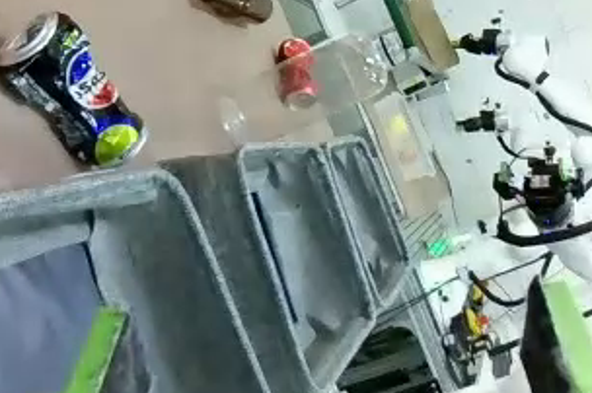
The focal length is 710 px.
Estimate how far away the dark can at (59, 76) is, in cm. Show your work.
True size ≈ 12.6 cm
Endpoints: (22, 33), (127, 156)
Size in the image = √((127 − 22)² + (156 − 33)²) = 162 px
Depth = focal length × true size / size in the image = 710 × 12.6 / 162 = 55.2 cm
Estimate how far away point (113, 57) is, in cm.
68.1
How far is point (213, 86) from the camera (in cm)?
86.8
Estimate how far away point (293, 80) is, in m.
1.099
